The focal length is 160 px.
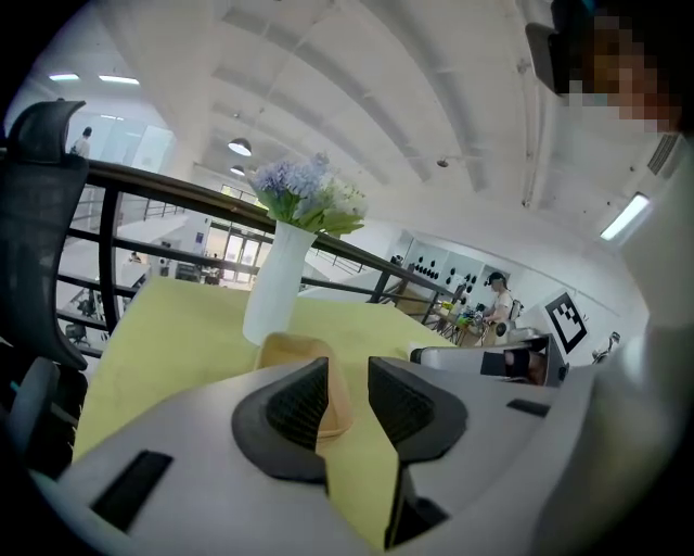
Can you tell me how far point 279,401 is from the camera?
0.207 feet

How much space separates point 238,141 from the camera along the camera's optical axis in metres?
2.43

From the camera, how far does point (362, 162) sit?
424.1cm

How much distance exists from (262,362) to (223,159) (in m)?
6.60

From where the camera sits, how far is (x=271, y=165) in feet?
0.60

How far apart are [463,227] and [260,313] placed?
4625 millimetres

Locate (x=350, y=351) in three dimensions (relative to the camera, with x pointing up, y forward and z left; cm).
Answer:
(-19.3, 40.3, -0.7)

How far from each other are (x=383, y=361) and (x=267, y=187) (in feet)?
0.80

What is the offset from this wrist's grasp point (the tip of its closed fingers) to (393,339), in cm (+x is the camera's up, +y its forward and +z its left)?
(-17.7, 46.2, -15.8)

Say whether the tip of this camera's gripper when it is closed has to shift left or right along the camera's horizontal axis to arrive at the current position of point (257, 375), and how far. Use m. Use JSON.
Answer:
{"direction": "left", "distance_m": 0.059}

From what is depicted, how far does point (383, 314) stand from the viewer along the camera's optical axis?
32.20 inches

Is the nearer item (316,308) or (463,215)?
(316,308)

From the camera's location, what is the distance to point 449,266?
5.19 m

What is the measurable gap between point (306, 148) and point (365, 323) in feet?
18.02

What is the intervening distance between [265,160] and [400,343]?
6364mm

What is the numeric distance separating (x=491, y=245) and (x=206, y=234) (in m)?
7.99

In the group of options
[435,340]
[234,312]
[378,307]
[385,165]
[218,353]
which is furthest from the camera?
[385,165]

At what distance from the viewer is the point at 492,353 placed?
0.10 meters

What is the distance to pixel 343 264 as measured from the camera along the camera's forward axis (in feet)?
18.93

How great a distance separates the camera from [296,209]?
0.22 m

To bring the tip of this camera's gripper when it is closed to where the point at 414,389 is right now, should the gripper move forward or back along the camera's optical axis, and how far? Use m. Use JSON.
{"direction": "back", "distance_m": 0.046}

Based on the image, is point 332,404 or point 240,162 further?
point 240,162

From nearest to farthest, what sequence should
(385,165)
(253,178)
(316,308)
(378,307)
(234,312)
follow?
(253,178), (234,312), (316,308), (378,307), (385,165)

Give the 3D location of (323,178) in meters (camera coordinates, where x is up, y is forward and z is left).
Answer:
(0.128, 0.193, 0.032)

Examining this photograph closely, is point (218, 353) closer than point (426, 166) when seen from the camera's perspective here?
Yes

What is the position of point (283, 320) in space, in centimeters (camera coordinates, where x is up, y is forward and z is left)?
(-8.6, 30.3, 12.6)

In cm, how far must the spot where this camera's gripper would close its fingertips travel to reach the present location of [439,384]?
5.9
